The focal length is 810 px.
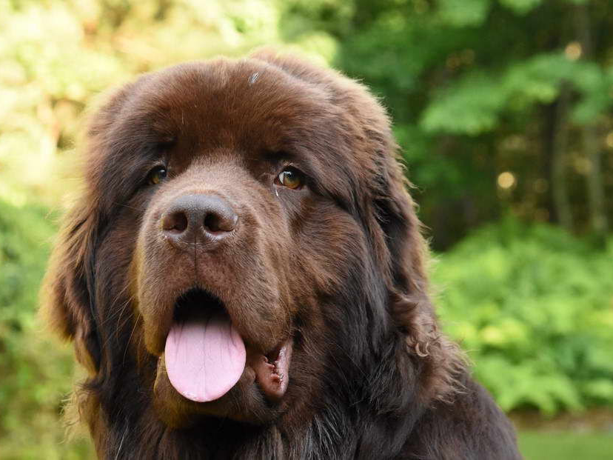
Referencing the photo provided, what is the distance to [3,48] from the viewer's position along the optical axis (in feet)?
40.6

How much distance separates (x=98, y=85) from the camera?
13.1 metres

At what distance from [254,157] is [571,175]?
19.1 m

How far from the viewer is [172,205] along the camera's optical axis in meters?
2.51

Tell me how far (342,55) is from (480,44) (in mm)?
2553

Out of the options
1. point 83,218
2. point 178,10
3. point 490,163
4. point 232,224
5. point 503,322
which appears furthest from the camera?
point 490,163

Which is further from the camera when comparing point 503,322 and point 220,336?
point 503,322

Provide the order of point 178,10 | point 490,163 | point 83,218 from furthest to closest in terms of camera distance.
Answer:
1. point 490,163
2. point 178,10
3. point 83,218

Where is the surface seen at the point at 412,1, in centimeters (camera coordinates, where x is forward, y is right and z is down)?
(1677, 220, -472)

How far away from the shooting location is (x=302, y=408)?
293cm

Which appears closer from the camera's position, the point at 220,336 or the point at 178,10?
the point at 220,336

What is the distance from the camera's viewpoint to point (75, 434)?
11.3 ft

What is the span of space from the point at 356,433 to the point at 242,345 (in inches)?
24.7

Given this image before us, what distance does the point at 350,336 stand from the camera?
2952 mm

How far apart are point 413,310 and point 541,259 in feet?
33.8

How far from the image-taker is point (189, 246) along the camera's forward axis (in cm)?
250

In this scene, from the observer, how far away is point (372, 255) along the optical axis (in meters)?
3.03

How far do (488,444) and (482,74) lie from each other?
37.0 feet

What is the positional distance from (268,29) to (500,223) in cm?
562

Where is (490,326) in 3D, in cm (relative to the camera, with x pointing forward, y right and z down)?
(1133, 257, 135)

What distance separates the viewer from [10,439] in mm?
6753

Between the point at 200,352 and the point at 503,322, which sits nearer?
the point at 200,352

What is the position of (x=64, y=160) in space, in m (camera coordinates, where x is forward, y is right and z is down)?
(3.69, -1.10, -0.32)
